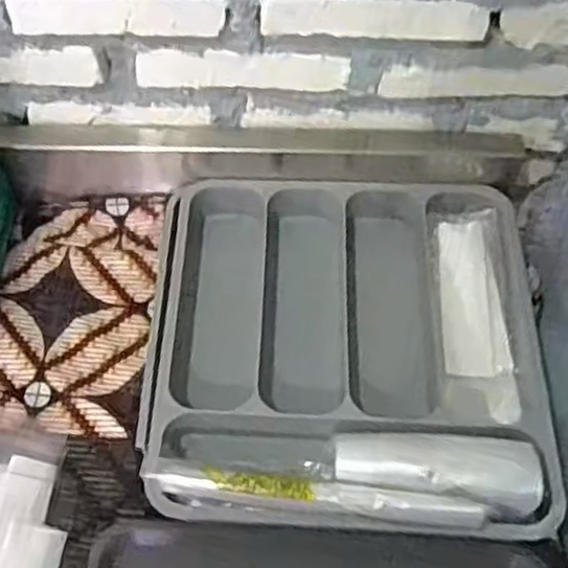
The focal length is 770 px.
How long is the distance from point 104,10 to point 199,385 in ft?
1.16

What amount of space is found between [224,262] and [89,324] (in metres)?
0.15

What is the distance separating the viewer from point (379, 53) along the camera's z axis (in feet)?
2.33

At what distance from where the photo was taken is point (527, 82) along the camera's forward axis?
28.69 inches

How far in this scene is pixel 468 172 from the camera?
82.3 cm

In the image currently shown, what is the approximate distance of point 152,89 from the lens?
2.463 feet

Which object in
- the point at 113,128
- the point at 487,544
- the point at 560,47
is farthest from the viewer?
the point at 113,128

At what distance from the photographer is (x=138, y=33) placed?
2.270 ft

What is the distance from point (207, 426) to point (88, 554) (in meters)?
0.14

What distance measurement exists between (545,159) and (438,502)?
0.40 metres

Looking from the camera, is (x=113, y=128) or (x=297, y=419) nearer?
(x=297, y=419)

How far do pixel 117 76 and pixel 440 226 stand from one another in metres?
0.35

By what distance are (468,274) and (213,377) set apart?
25.9 centimetres

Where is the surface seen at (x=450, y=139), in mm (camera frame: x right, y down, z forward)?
(165, -147, 800)

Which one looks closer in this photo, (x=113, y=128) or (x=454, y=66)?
(x=454, y=66)

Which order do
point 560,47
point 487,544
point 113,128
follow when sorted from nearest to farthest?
1. point 487,544
2. point 560,47
3. point 113,128

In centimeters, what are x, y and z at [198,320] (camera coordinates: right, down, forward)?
(-8.8, 3.6, 76.3)

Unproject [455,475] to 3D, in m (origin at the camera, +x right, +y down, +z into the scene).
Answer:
(0.126, 0.143, 0.599)

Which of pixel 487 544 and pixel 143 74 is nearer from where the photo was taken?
pixel 487 544

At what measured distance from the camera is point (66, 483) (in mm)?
662

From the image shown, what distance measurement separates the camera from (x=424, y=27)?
2.233 ft

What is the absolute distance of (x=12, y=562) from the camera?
1.994ft

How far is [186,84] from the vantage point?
75.0 cm
